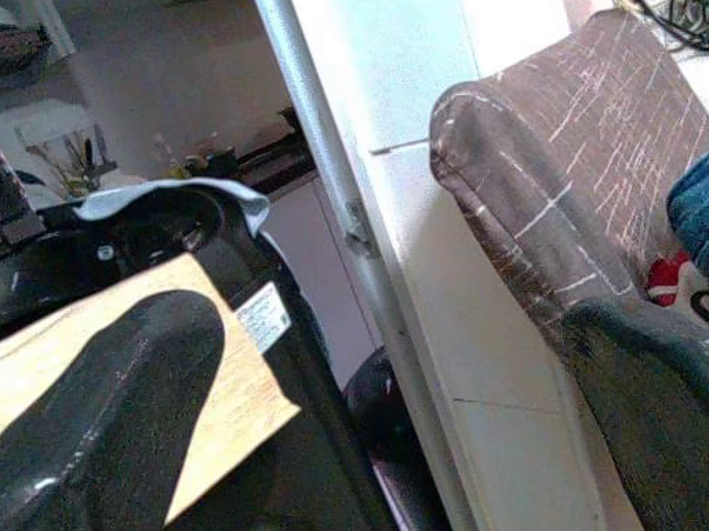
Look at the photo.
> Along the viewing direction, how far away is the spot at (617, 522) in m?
About 0.506m.
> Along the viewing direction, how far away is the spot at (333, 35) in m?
About 0.453m.
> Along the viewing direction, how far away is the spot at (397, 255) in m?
About 0.513m.
